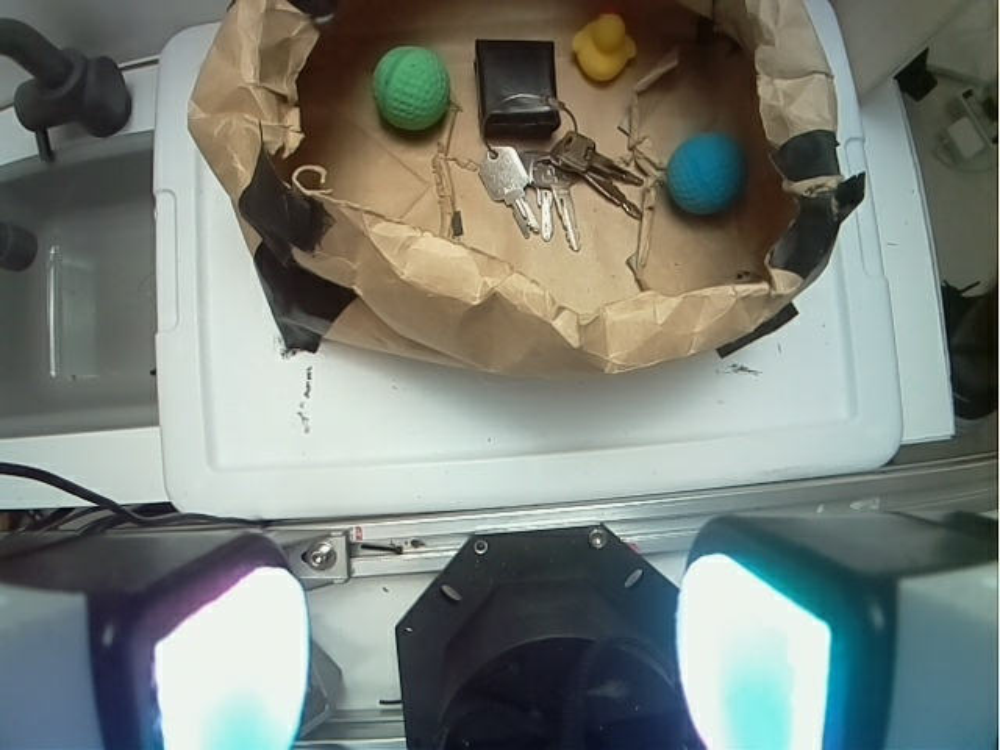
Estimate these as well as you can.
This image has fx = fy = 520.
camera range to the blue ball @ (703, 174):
10.0 inches
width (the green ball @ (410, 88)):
1.6 inches
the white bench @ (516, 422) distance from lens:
11.0 inches
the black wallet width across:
1.6 inches
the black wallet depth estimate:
10.5 inches
